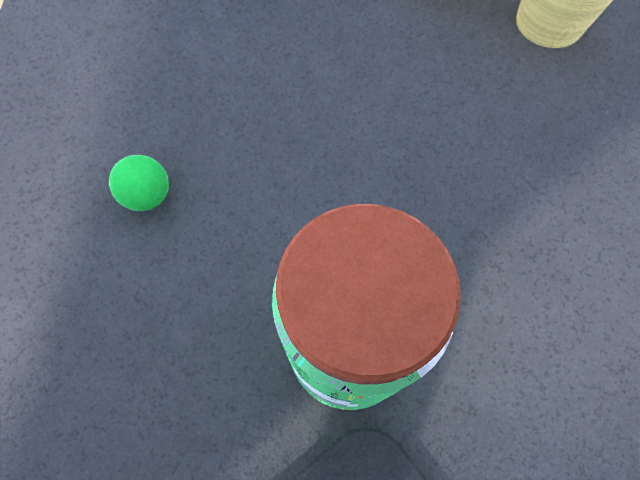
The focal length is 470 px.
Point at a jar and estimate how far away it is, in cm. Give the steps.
Position in the image: (364, 304)
Edge pixels: (322, 214), (407, 384)
Apparent size = √((407 - 322)² + (384 - 214)²) = 190 px
Real size ≈ 7.5 cm
Distance from the camera = focal length · real size / apparent size = 470 · 7.5 / 190 = 18.6 cm
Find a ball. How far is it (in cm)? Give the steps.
Position in the image: (138, 182)
Edge pixels: (139, 155), (139, 210)
Apparent size = 210 - 155 = 55 px
Real size ≈ 3.8 cm
Distance from the camera = focal length · real size / apparent size = 470 · 3.8 / 55 = 32.5 cm
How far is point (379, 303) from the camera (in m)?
0.176
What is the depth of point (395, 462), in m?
0.274
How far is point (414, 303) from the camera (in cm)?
17.6
